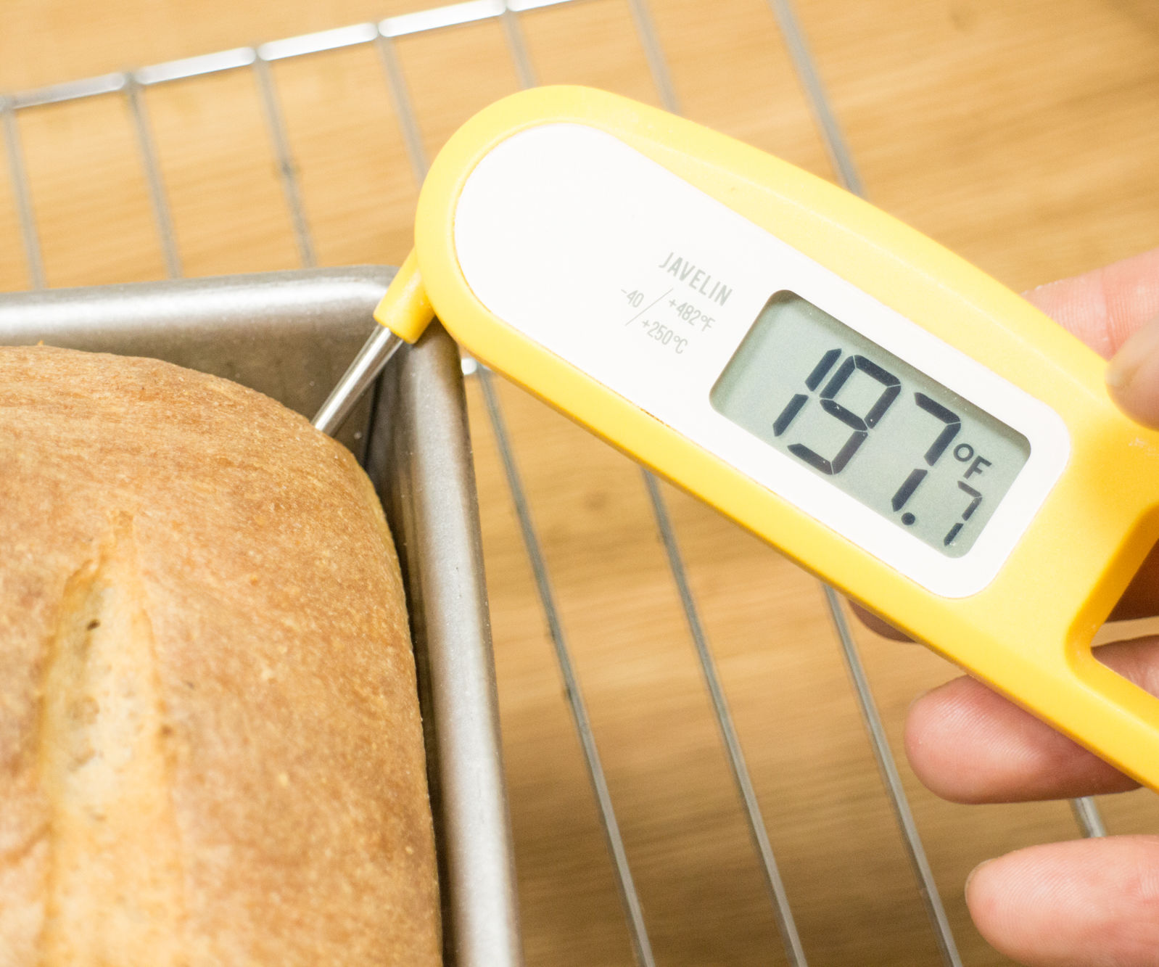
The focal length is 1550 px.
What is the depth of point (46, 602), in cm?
17.0
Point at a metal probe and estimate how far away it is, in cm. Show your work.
Pixel: (357, 379)
Opposite edges: (321, 430), (391, 331)
Apparent span = sqrt((391 - 321)**2 + (430 - 331)**2) = 121 px
True span ~ 1.6 cm
Distance from the camera = focal length * true span / apparent span = 1550 * 1.6 / 121 = 20.5 cm
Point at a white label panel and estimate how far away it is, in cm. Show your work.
Pixel: (695, 313)
Opposite edges: (473, 174), (1025, 522)
Apparent span = sqrt((1025 - 473)**2 + (522 - 174)**2) = 653 px
True span ~ 8.1 cm
Distance from the camera = focal length * true span / apparent span = 1550 * 8.1 / 653 = 19.2 cm
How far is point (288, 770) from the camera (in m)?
0.172
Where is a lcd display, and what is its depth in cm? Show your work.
Pixel: (870, 424)
Opposite edges: (740, 344), (998, 502)
Apparent span = sqrt((998 - 740)**2 + (502 - 344)**2) = 303 px
True span ~ 3.7 cm
Distance from the camera = focal length * true span / apparent span = 1550 * 3.7 / 303 = 18.9 cm
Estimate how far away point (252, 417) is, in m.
0.195
